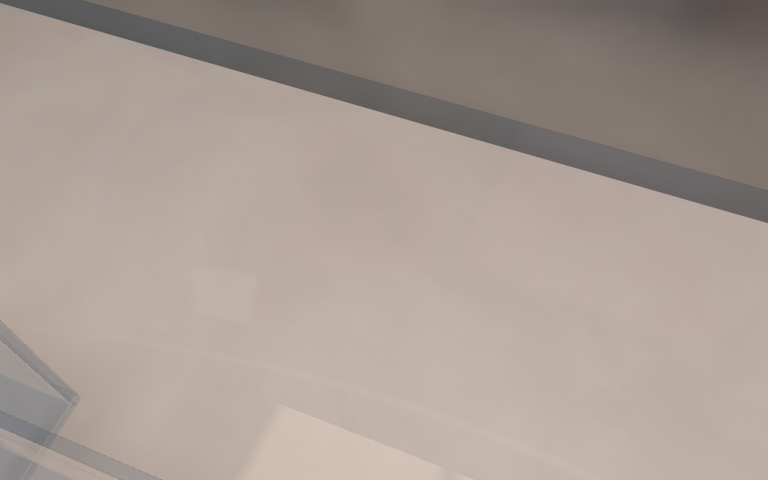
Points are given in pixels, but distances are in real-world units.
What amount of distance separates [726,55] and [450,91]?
37.2 centimetres

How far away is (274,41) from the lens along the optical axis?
3.613ft

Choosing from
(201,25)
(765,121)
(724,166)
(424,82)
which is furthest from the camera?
(201,25)

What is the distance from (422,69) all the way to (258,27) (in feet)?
0.876

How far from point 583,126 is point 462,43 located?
0.209m

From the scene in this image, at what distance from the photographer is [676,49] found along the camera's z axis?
33.36 inches

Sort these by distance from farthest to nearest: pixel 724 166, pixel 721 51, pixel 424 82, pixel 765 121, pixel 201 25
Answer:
pixel 201 25 > pixel 424 82 > pixel 724 166 > pixel 765 121 > pixel 721 51

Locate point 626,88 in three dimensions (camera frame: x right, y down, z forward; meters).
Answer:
(0.315, -0.197, 0.921)

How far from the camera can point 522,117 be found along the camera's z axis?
3.390 feet

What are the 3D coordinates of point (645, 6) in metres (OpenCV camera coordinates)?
(0.301, -0.269, 0.817)

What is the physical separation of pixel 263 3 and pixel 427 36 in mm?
255

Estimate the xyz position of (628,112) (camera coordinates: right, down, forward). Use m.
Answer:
(0.328, -0.171, 0.952)

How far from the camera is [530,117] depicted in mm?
1027

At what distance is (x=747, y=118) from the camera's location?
34.98 inches

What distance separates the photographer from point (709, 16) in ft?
2.617

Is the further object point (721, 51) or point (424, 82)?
point (424, 82)

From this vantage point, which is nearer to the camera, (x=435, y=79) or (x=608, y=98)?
(x=608, y=98)

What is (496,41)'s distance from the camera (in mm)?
939

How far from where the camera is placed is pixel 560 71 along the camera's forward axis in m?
0.939

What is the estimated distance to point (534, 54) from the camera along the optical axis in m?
0.933

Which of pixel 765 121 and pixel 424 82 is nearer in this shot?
pixel 765 121

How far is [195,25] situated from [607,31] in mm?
645

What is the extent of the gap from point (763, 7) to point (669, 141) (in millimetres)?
232
